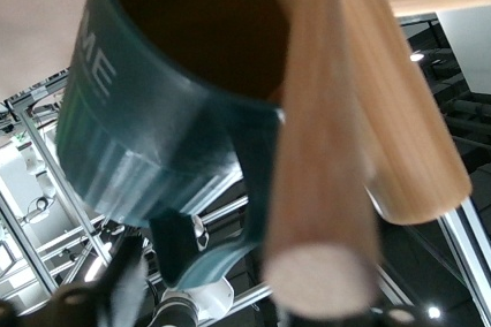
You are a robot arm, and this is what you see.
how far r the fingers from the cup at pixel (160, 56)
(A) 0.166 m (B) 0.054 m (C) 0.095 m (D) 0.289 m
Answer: C
